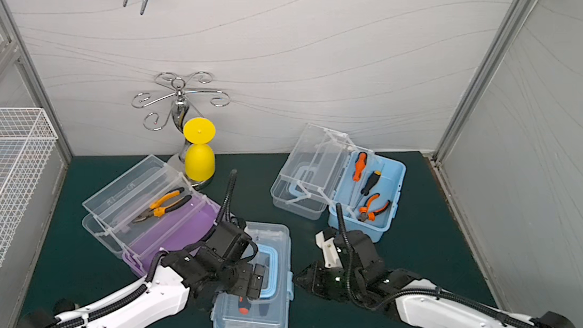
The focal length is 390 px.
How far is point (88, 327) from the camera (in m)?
0.458
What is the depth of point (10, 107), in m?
0.958
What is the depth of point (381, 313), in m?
0.639
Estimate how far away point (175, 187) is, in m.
1.027
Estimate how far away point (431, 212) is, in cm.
110.9
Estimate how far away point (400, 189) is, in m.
1.073
